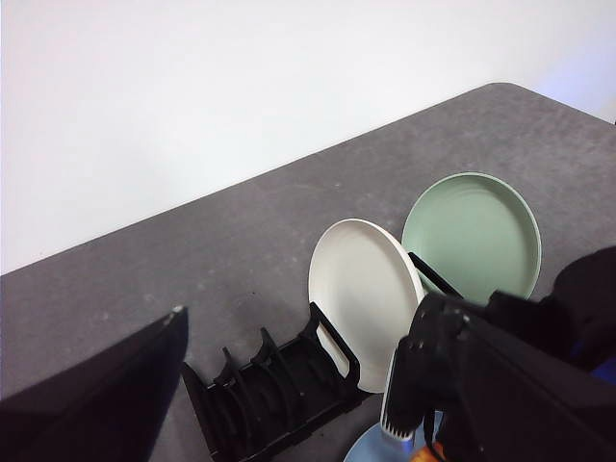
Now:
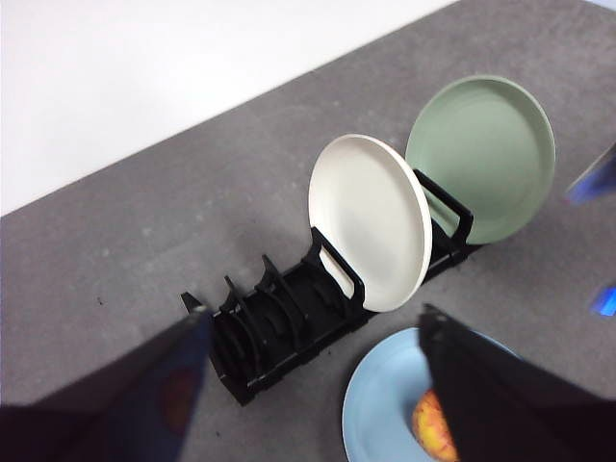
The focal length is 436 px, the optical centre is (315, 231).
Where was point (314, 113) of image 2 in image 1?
[316, 192]
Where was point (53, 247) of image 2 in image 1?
[53, 308]
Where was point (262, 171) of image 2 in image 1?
[264, 244]
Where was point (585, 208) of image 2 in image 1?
hidden
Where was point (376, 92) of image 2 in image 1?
[375, 177]
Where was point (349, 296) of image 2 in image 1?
[344, 375]
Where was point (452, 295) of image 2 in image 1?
hidden
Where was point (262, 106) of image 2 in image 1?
[268, 183]
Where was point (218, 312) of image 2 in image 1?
[212, 384]
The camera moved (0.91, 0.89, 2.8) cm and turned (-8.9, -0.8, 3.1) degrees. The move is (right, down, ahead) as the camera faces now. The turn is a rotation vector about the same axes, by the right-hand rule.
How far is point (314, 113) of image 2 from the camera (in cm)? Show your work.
Same point in image 1: (316, 192)
Lens distortion: small
Without the rotation = (316, 192) rotated by (8.9, 0.8, -3.1) degrees = (318, 122)
Disparity in y = 122 - 113 = 9 px, too small to triangulate
Depth ≈ 80.0 cm
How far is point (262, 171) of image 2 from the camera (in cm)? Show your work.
Same point in image 1: (264, 244)
Lens distortion: small
Without the rotation = (264, 244) rotated by (8.9, 0.8, -3.1) degrees = (269, 179)
Disparity in y = 179 - 171 = 8 px, too small to triangulate
Depth ≈ 72.3 cm
